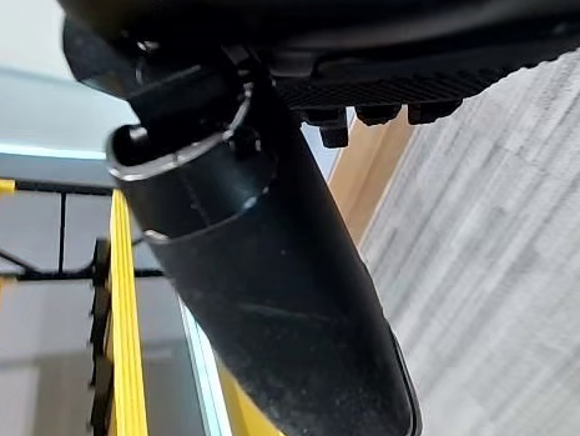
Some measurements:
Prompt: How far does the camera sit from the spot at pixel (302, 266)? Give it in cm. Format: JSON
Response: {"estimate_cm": 7.0}

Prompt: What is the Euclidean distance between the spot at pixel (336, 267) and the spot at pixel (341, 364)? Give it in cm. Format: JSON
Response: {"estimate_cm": 2.1}

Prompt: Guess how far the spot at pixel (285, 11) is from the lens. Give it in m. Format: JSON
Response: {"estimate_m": 0.050}

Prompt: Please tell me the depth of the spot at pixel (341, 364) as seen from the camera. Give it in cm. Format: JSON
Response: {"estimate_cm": 7.9}

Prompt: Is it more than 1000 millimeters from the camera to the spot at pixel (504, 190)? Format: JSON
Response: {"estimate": false}

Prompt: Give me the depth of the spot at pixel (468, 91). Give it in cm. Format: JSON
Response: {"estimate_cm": 7.3}

